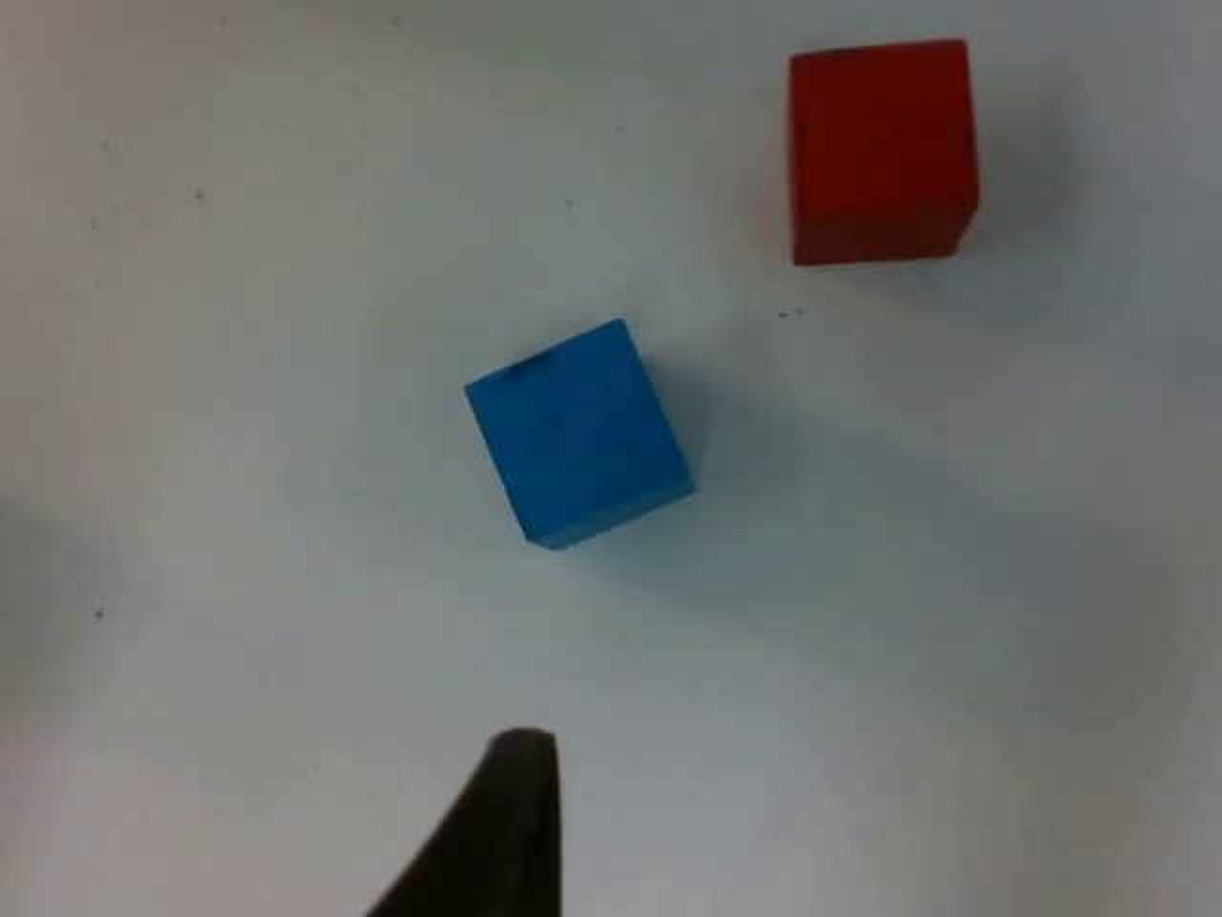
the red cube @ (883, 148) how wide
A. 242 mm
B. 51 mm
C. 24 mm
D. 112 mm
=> B
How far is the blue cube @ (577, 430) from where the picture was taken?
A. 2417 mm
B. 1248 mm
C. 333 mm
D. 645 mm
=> C
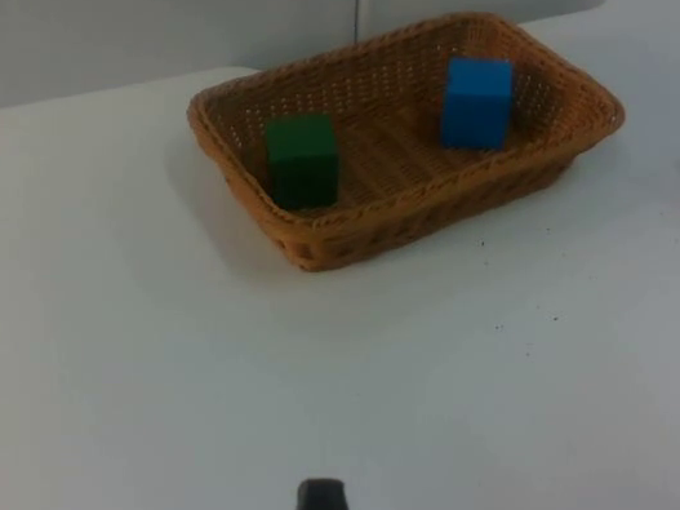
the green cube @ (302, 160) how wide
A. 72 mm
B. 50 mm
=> B
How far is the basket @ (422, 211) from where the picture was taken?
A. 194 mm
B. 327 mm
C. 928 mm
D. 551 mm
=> D
